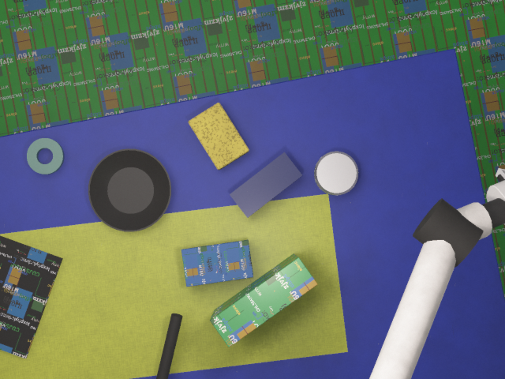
From where the picture was taken, point (124, 197) is about 2.61 m away.
The can at (336, 173) has a depth from the camera of 2.58 m.
Of the two, point (106, 175) and point (467, 244), the one nearest the camera is point (467, 244).
Seen from the camera, the box at (217, 263) lies at a depth of 2.54 m.
Point (467, 244) and point (141, 159) are 0.70 m apart.
